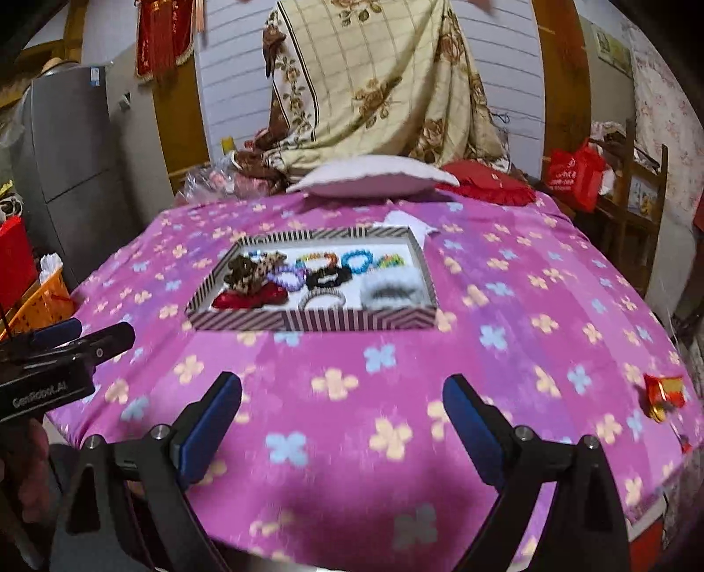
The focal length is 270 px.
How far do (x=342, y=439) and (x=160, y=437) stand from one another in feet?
0.601

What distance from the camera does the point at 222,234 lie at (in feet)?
2.002

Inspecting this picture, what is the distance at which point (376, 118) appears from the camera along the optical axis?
2.908 feet

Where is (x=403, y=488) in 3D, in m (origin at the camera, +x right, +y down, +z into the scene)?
(0.051, 0.151, 0.174)

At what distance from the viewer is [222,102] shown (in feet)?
3.341

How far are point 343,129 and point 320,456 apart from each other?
1104 millimetres

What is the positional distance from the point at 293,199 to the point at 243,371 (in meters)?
0.605

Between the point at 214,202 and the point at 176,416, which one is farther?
the point at 214,202

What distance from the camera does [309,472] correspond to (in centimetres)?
19.3

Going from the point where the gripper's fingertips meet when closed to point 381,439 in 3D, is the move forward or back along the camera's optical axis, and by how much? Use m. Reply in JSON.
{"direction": "forward", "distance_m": 0.084}

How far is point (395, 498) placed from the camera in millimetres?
168

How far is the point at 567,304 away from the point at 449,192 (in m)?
0.524

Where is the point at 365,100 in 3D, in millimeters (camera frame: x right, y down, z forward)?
(102, -790, 847)

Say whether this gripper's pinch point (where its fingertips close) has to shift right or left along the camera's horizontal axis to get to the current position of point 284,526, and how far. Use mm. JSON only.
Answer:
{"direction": "left", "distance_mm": 45}

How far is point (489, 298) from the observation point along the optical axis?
1.138 feet

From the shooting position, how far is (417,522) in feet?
0.485

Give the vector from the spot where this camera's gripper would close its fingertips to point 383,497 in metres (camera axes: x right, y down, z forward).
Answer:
(0.033, 0.119, 0.041)

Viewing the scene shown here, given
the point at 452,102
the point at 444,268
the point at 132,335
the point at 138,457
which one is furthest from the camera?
the point at 452,102

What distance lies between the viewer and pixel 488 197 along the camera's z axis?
64.9 centimetres

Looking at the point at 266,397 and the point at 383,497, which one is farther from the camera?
the point at 266,397

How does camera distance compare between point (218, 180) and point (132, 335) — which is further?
point (218, 180)

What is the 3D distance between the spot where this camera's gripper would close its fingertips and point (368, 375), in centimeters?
15.0

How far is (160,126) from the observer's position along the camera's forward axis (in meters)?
1.063

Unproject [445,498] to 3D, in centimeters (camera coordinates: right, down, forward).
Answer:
(8.4, 15.7, 15.9)

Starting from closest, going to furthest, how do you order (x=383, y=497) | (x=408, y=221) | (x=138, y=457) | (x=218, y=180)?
(x=138, y=457)
(x=383, y=497)
(x=408, y=221)
(x=218, y=180)

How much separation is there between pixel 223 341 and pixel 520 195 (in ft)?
2.773

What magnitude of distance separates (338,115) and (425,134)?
36.2 cm
